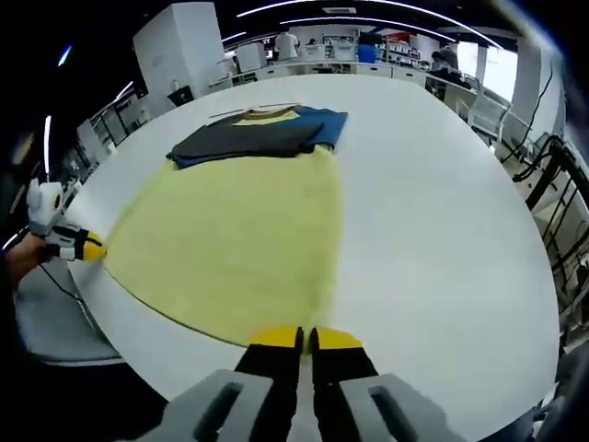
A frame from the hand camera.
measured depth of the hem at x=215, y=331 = 5 inches
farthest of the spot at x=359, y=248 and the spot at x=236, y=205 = the spot at x=236, y=205
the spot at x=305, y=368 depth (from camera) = 4 inches
